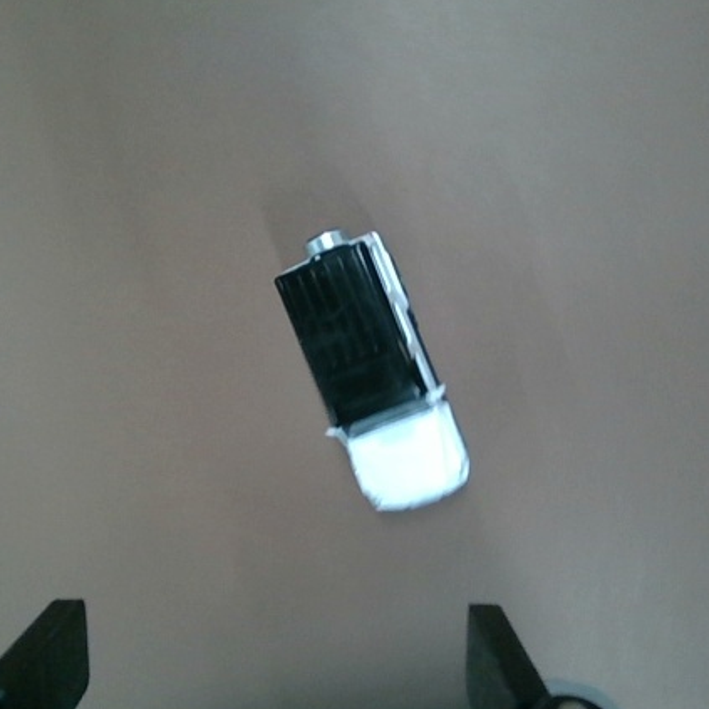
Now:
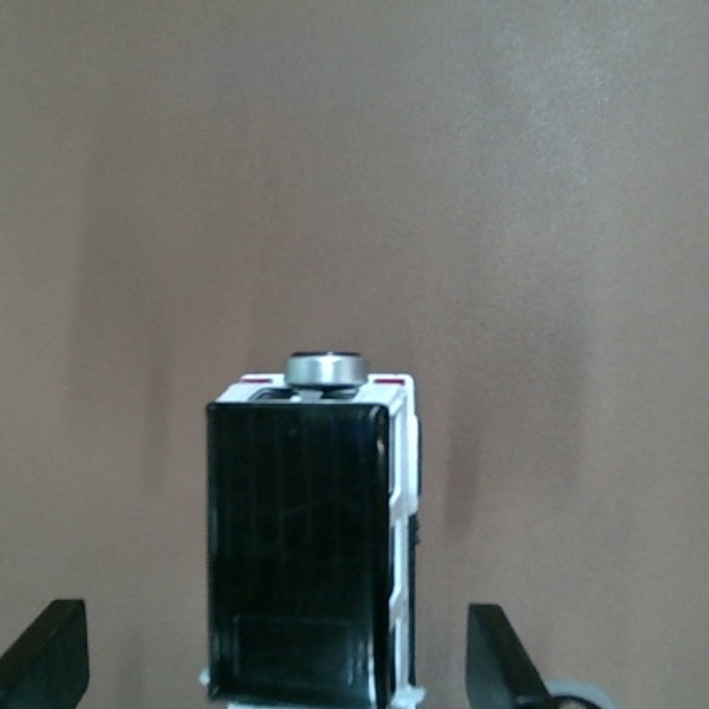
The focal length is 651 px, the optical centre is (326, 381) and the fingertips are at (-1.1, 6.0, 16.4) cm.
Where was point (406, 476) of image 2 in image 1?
[391, 280]
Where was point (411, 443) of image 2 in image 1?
[388, 265]
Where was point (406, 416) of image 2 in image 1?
[379, 250]
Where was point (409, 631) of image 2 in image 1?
[427, 362]
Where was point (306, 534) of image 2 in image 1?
[348, 321]
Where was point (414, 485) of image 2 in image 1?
[395, 289]
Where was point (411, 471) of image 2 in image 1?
[394, 279]
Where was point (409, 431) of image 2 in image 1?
[385, 259]
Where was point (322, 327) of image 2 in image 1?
[315, 226]
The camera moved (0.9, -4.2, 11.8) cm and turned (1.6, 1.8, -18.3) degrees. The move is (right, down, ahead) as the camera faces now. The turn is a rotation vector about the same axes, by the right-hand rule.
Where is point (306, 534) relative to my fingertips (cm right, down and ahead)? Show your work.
Same point in image 1: (348, 321)
Lens distortion: small
Corrected for the turn = (348, 321) rotated by (-1.6, -1.8, 18.3) degrees = (343, 346)
Disparity in y = 346 - 534 = -188 px
Pixels from centre = 346 - 381 = -35 px
Depth = (focal length × move down - pixels from centre × move ahead) / disparity = (651 × (-4.2) - (-35) × 11.8) / (-188) = (-2734.2 - (-413)) / (-188) = -2321.2 / (-188) = 12.3 cm
Right of the camera = (x - centre x) × depth / focal length = (306 - 326) × 12.3 / 651 = -0.4 cm
Down from the camera = (y - centre y) × depth / focal length = (534 - 381) × 12.3 / 651 = 2.9 cm
From the fingertips = (right, down, depth) - fingertips = (-0.4, 2.9, 12.3) - (-1.1, 6.0, 16.4) = (0.7, -3.1, -4.1) cm
Is that point where the fingertips would close? no
